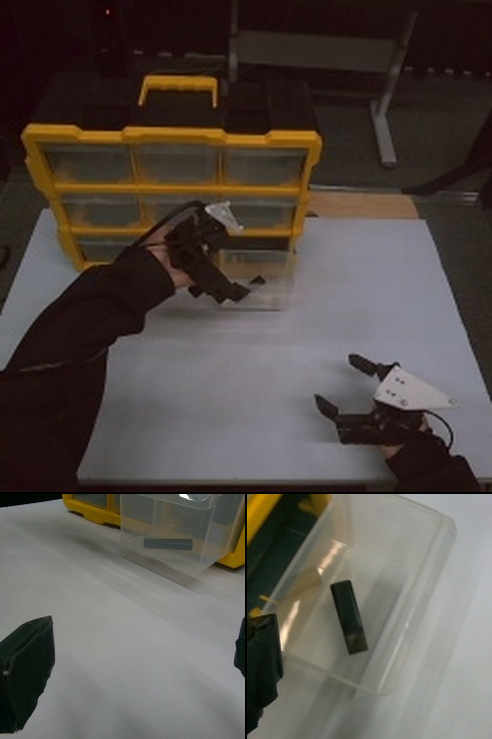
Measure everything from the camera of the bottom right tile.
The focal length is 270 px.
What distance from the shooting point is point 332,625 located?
251 millimetres

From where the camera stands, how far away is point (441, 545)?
0.163 meters

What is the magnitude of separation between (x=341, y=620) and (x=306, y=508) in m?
0.105

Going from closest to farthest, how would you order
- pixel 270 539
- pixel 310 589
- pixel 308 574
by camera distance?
1. pixel 308 574
2. pixel 310 589
3. pixel 270 539

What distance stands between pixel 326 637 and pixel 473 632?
0.136 metres

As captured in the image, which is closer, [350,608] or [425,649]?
[350,608]

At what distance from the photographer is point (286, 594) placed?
0.565 ft

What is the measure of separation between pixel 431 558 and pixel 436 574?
0.034 ft

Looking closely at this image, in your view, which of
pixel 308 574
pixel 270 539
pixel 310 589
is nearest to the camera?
pixel 308 574

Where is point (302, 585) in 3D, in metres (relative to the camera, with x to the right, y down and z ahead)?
(-0.047, -0.022, 0.198)

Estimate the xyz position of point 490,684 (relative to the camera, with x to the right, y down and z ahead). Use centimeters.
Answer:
(10.6, 6.0, 23.1)

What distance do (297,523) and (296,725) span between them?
0.177 meters

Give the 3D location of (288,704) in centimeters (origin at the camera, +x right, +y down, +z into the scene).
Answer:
(-6.6, 7.3, 23.0)

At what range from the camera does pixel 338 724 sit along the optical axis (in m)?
0.224

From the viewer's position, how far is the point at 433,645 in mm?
243

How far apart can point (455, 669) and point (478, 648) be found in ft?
0.100

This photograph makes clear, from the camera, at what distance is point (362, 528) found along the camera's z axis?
8.60 inches

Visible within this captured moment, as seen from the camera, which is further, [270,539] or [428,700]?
[270,539]

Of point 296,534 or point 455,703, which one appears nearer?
point 455,703

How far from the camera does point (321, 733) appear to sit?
223 millimetres

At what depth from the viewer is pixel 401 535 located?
0.205 m

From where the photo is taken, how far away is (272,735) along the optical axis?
22.3 cm

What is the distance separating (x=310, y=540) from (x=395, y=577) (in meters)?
0.115
